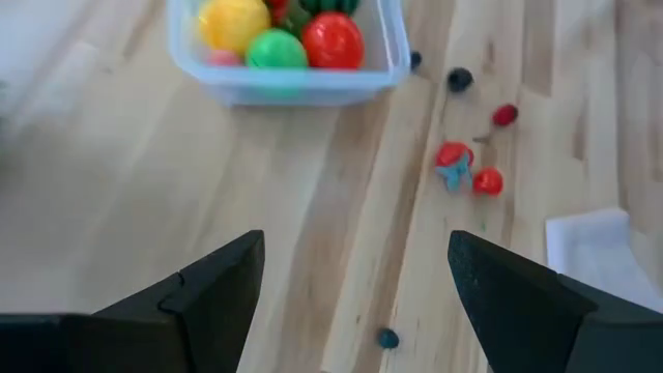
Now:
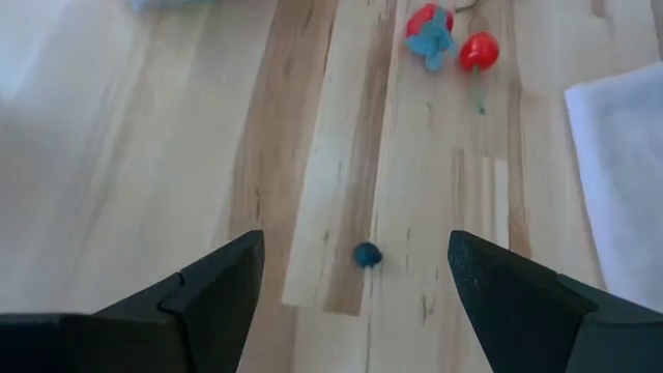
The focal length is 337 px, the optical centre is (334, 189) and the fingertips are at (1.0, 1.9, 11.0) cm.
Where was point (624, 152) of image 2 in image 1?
[583, 273]
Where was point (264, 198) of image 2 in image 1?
[315, 282]
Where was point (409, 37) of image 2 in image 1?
[439, 166]
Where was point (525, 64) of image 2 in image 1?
[520, 192]
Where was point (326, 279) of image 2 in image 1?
[355, 352]
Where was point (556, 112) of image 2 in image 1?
[537, 237]
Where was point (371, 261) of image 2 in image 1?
[390, 345]
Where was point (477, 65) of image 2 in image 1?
[485, 193]
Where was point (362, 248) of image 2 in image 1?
[384, 333]
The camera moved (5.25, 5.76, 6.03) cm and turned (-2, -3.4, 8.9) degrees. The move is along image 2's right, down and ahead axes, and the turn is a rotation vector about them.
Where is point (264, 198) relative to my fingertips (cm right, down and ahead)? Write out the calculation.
Same point in image 1: (315, 282)
Lens distortion: small
Corrected for the turn = (315, 282) rotated by (2, 3.4, -8.9) degrees = (349, 270)
Disparity in x = 349 - 264 = 85 px
Pixels from centre = 349 - 334 = 15 px
Depth = (focal length * move right - pixels from centre * move ahead) / disparity = (337 * 5.25 - 15 * 6.03) / 85 = (1769.25 - 90.45) / 85 = 1678.8 / 85 = 19.8 cm
Right of the camera = (x - centre x) * depth / focal length = (264 - 334) * 19.8 / 337 = -4.1 cm
Down from the camera = (y - centre y) * depth / focal length = (198 - 189) * 19.8 / 337 = 0.5 cm
From the fingertips = (right, down, depth) - fingertips = (-4.1, 0.5, 19.8) - (1.0, 1.9, 11.0) = (-5.1, -1.4, 8.8) cm
Is that point where the fingertips would close? no
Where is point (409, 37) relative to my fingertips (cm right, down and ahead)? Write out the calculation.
Same point in image 1: (439, 166)
Lens distortion: small
Corrected for the turn = (439, 166) rotated by (2, 3.4, -8.9) degrees = (456, 136)
Disparity in y = 136 - 37 = 99 px
Pixels from centre = 136 - 189 = -53 px
Depth = (focal length * move down - pixels from centre * move ahead) / disparity = (337 * 5.76 - (-53) * 6.03) / 99 = (1941.12 - (-319.59)) / 99 = 2260.71 / 99 = 22.8 cm
Right of the camera ~ 5.2 cm
Down from the camera ~ -10.4 cm
From the fingertips = (right, down, depth) - fingertips = (5.2, -10.4, 22.8) - (1.0, 1.9, 11.0) = (4.2, -12.3, 11.8) cm
Is that point where the fingertips would close? no
